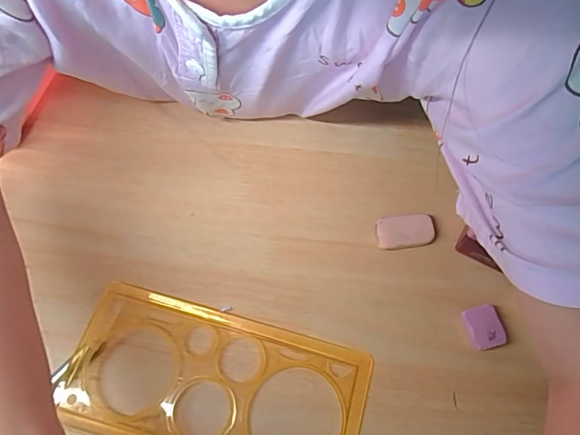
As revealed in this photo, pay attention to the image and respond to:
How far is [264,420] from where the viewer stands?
11.63 inches

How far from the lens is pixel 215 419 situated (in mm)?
296

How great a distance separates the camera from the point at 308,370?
0.306 meters

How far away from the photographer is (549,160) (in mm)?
157

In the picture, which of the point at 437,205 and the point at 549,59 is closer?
the point at 549,59

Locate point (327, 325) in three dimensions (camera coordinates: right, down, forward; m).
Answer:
(0.029, 0.082, 0.319)

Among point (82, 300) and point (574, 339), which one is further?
point (82, 300)

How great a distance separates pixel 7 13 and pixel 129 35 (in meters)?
0.061

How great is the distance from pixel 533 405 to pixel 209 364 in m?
0.232

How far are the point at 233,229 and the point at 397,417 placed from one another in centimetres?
19.0

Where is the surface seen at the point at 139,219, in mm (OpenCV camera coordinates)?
(-124, 2, 361)

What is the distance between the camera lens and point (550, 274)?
15.6 cm

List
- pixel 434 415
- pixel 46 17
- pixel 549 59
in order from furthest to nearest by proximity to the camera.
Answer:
pixel 434 415 > pixel 46 17 > pixel 549 59

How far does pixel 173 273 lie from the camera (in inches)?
13.44

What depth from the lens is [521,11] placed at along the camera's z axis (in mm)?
151

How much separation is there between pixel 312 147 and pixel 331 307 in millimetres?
147

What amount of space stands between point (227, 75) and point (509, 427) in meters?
0.308

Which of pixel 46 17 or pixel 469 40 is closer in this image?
pixel 469 40

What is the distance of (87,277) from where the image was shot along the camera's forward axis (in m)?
0.341

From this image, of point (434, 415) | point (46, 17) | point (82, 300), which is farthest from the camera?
point (82, 300)

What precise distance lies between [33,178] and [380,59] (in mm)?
320

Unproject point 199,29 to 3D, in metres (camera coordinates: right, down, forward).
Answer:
(-0.046, -0.096, 0.220)

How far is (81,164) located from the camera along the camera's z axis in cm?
39.1
